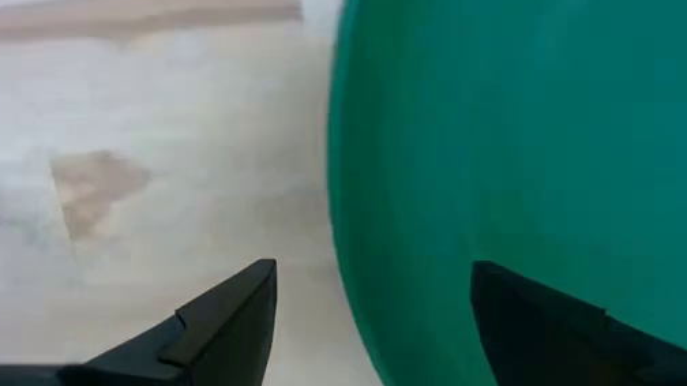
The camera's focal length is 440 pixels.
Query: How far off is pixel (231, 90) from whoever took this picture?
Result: 13.1 cm
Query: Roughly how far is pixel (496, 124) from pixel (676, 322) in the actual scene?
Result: 9.0 cm
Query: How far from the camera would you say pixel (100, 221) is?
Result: 14.3 cm
